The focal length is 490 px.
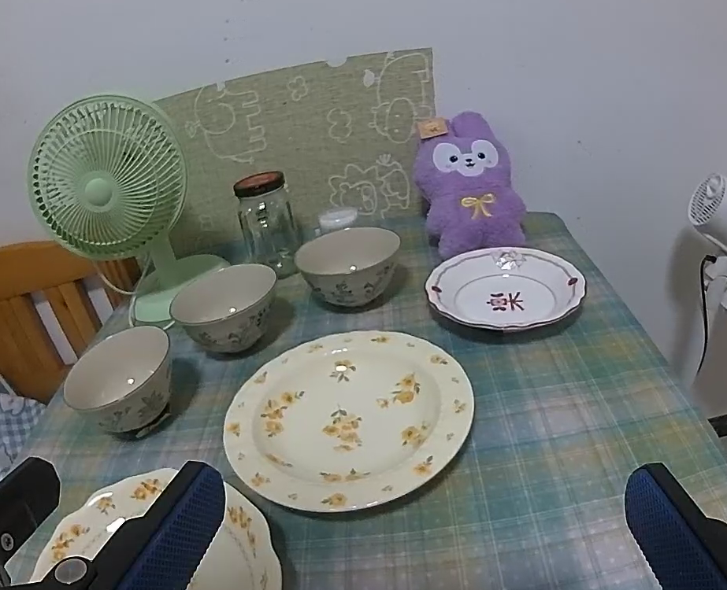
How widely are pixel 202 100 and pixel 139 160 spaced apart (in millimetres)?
234

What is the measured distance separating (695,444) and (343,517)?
11.26 inches

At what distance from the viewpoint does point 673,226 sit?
0.760 meters

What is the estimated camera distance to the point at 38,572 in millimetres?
272

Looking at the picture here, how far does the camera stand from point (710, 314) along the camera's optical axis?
66.1cm

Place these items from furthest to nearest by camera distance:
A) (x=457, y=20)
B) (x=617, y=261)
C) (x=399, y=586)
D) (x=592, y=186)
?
(x=617, y=261) > (x=592, y=186) > (x=457, y=20) > (x=399, y=586)

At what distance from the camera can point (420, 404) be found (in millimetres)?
403

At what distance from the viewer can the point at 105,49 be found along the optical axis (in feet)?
2.112

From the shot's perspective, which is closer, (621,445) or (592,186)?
(621,445)

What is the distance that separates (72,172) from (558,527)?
617 mm

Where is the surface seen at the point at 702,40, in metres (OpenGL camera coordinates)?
(0.547, 0.447, -0.584)

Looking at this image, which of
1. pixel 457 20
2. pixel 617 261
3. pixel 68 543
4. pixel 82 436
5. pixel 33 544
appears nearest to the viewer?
pixel 68 543

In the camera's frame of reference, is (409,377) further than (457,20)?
No

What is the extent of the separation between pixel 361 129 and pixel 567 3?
378 mm

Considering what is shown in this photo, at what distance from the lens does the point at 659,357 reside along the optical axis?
41.0 centimetres

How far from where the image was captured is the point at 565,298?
489mm

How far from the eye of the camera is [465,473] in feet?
1.132

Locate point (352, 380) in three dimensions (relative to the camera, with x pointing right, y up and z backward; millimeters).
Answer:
(-11, -80, -450)

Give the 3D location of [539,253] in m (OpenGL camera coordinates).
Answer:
(0.214, 0.052, -0.564)

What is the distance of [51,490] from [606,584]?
304 mm

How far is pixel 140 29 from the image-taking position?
63.1cm

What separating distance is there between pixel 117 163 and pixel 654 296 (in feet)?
3.073

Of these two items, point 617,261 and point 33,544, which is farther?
point 617,261
